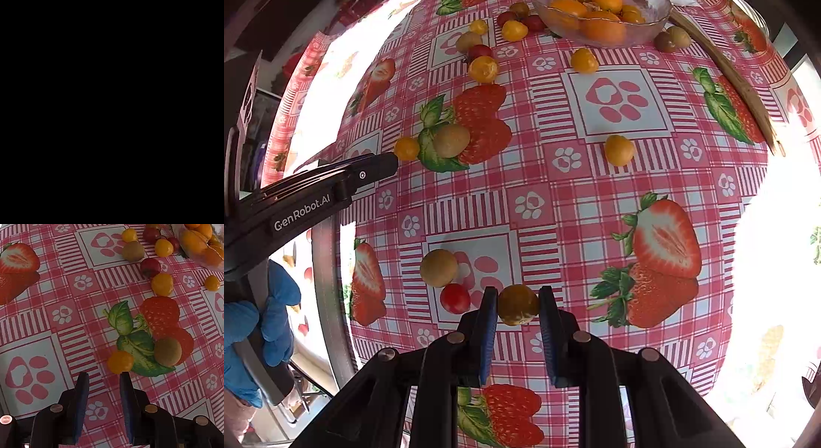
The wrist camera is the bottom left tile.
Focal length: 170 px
Prompt: How wide is the small orange round fruit at (x=120, y=362), for grasping purposes? Tell me briefly.
Response: Approximately 2.2cm.

Prompt: For this image, determine the depth of the small orange round fruit at (x=120, y=362). Tell me briefly.
Response: Looks like 13.4cm.

Prompt: Tell me how far it is between the small orange round fruit at (x=120, y=362) and the counter at (x=54, y=301). Tell me briefly.
Response: Roughly 8.5cm.

Prompt: How much distance separates the camera from the brown kiwi at (x=168, y=351)? Tell me briefly.
Response: Approximately 13.6cm.

